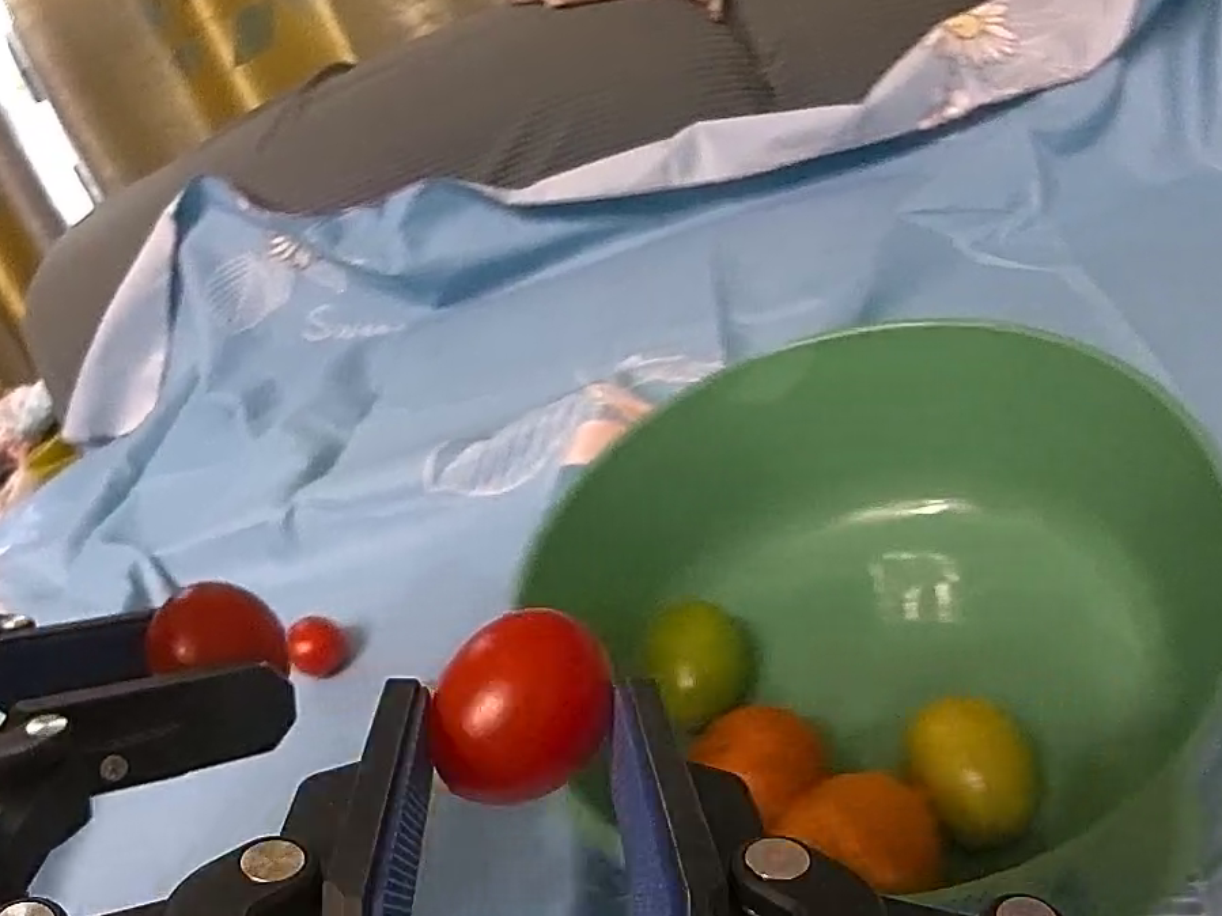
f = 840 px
If the image is cropped to the columns between its right edge and the green fruit near column 967, row 753's center, is the oval red tomato near column 528, row 692's center inside the crop? No
To help a person at the camera spot the green fruit near column 967, row 753, should I tell them it's left or right of the oval red tomato near column 528, row 692? Right
